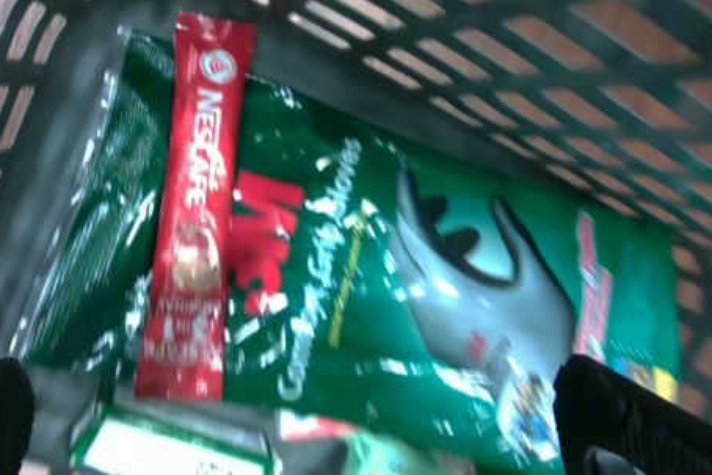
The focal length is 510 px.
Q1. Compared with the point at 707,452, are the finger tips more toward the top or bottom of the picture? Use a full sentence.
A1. The finger tips are nearer the top of the picture than the point at 707,452.

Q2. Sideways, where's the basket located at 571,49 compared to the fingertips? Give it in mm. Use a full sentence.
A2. The left/right displacement of the basket located at 571,49 relative to the tool tip is 67 millimetres right.

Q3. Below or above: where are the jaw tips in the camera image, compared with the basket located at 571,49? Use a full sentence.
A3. The jaw tips appear below the basket located at 571,49 in the camera image.

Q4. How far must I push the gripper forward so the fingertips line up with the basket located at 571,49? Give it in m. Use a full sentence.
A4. The axial distance from the jaws to the basket located at 571,49 is 0.055 metres.

